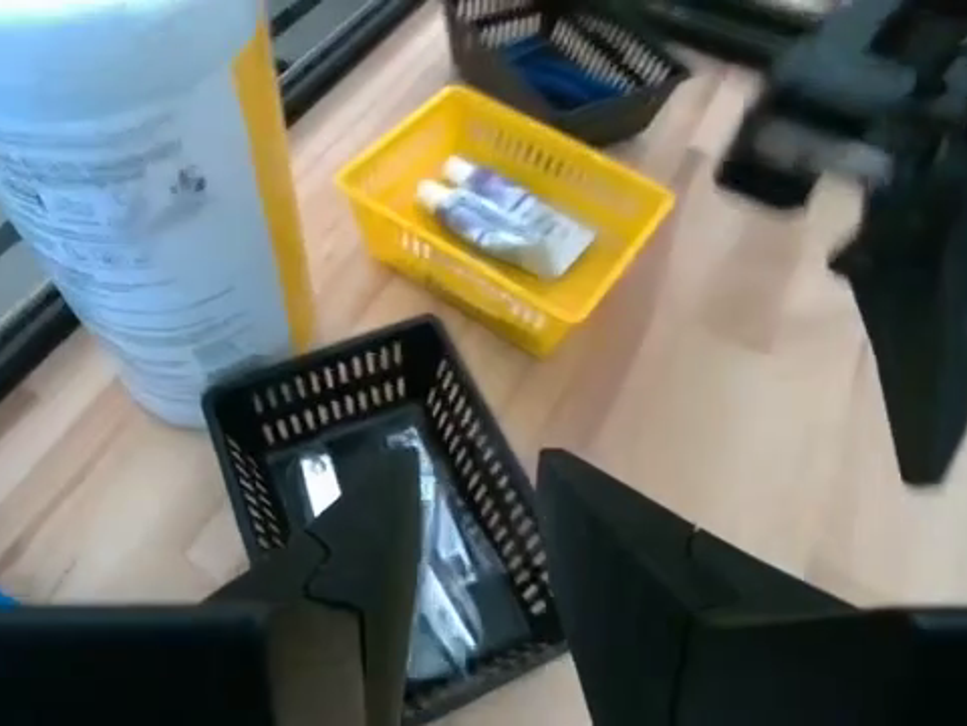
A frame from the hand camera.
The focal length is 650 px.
Prompt: Determine the left-right offset of the black bin at pixel x=387, y=376 from the fingertips. I need it in centimeters. Count left as positive.
Response: +2.8

Prompt: Need depth of the yellow bin at pixel x=464, y=124 from the camera. I need it in centimeters.
Response: 39.9

Prompt: wrist view, how much up or down to line the jaws with the yellow bin at pixel x=464, y=124 in centimeters? Positive means up.
Response: +6.0

